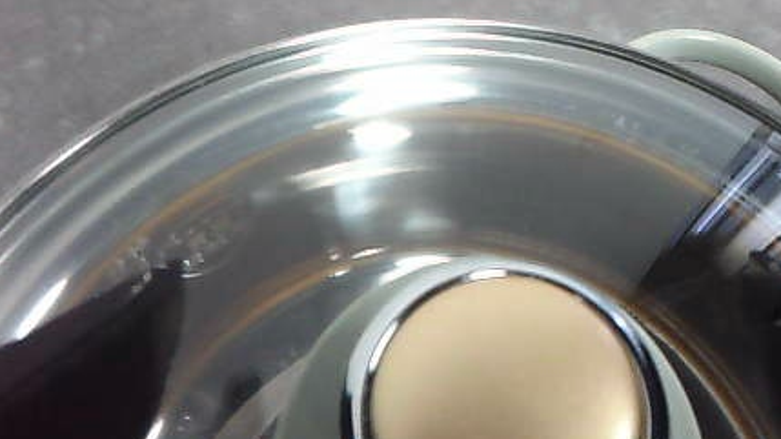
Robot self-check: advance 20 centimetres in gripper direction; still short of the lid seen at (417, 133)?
nope

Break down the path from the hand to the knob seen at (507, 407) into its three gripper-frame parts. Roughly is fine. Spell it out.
right by one centimetre, down by one centimetre, back by two centimetres

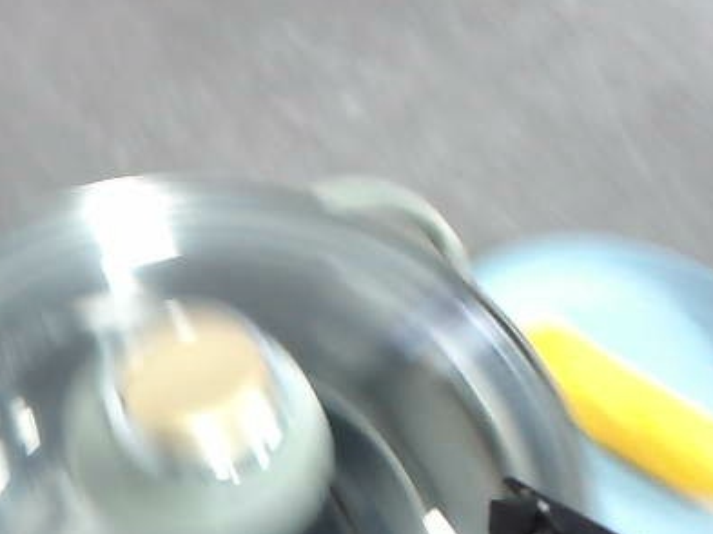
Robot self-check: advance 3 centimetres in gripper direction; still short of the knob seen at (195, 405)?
yep

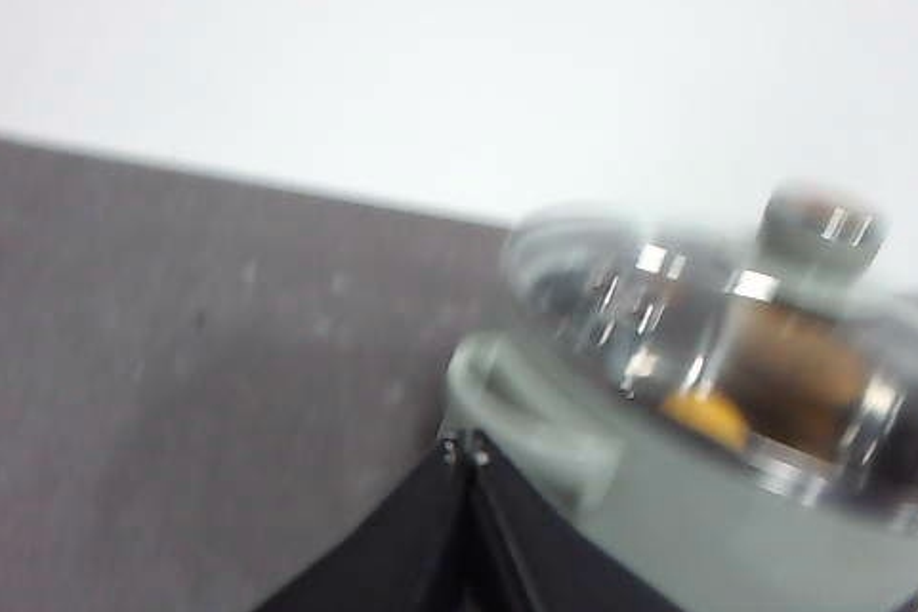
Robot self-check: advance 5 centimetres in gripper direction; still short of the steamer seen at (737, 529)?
yep

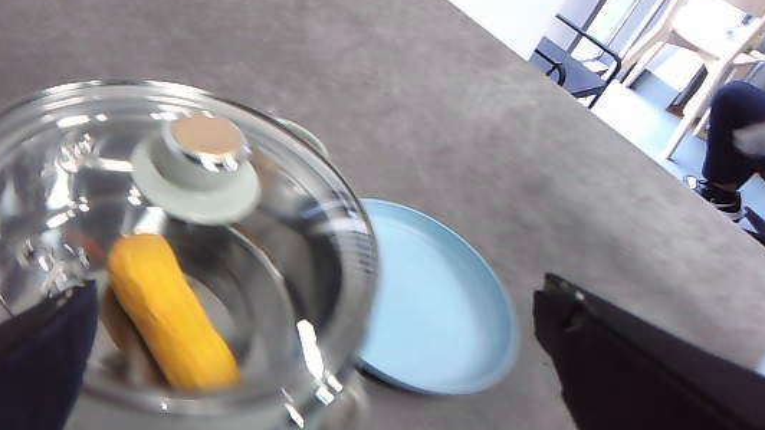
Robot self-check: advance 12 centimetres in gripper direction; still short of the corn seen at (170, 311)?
yep

